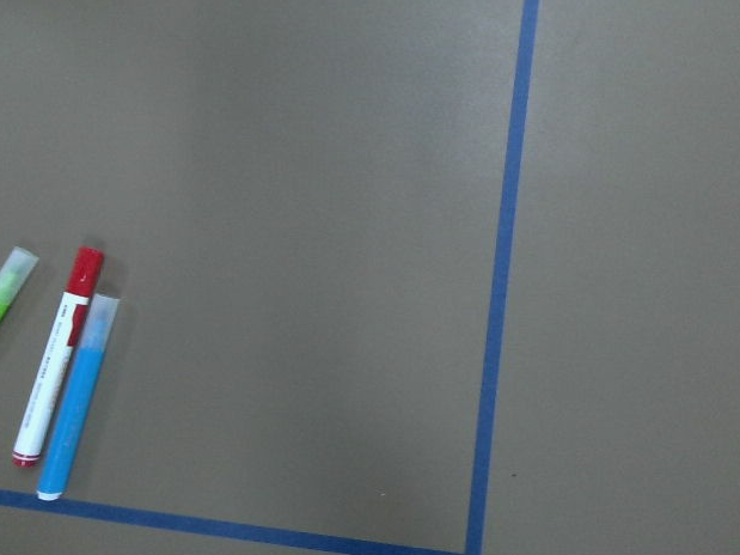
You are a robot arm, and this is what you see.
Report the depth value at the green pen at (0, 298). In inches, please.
about 14.0 inches
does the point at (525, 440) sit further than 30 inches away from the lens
no
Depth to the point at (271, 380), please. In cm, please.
about 35.7 centimetres
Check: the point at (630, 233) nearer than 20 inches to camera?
yes
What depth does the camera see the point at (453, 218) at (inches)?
about 14.3 inches
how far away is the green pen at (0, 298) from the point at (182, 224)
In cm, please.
about 12.5 centimetres
